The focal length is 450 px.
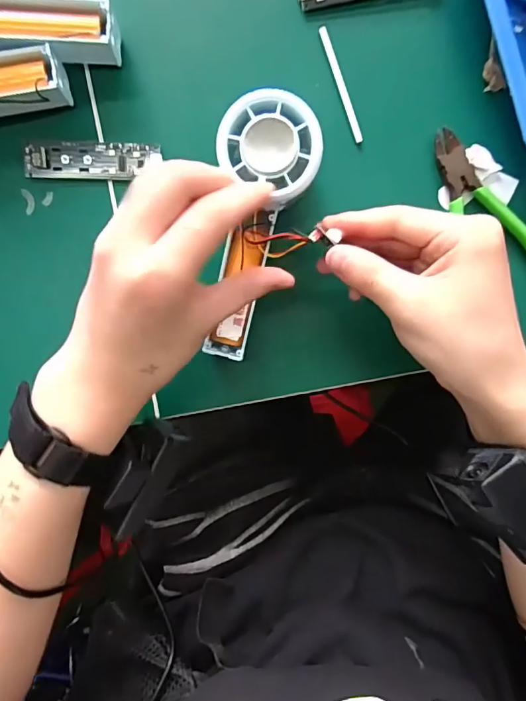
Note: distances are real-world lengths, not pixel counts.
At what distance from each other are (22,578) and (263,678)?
14.9 centimetres

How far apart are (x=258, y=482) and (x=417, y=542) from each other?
13.1 centimetres

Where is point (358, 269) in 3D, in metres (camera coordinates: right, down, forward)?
(0.051, -0.043, 0.242)

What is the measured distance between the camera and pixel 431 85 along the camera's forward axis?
29.8cm

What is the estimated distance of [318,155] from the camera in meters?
0.25

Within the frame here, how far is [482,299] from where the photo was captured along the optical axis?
0.23m

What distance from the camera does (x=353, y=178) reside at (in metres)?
0.30

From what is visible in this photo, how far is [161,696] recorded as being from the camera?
30.1 centimetres

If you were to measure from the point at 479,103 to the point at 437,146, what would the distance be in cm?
4.0

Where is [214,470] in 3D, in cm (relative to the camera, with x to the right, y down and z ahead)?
(-4.0, 9.9, 37.3)

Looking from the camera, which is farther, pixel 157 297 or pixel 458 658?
pixel 458 658

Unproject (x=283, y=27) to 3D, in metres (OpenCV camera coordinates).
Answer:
(0.014, -0.216, 0.301)

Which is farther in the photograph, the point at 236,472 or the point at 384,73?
the point at 236,472

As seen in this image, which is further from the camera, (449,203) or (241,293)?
(449,203)

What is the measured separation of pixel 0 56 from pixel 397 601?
17.16 inches

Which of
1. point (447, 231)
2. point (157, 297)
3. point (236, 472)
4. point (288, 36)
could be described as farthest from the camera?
point (236, 472)

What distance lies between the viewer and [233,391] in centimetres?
31.2

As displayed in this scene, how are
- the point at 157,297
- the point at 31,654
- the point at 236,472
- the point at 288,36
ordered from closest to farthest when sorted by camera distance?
the point at 157,297 → the point at 31,654 → the point at 288,36 → the point at 236,472

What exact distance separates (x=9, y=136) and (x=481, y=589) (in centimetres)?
46.7

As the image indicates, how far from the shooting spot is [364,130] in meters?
0.30

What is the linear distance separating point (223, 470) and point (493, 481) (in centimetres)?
21.6

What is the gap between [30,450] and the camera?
0.23 meters

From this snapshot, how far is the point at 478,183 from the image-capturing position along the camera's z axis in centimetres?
29.4
